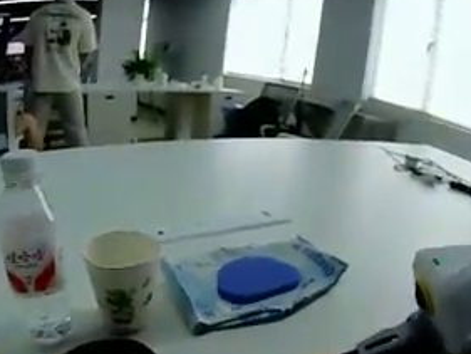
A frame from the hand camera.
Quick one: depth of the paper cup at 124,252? about 33.4 centimeters
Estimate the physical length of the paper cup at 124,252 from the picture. about 9.8 centimeters
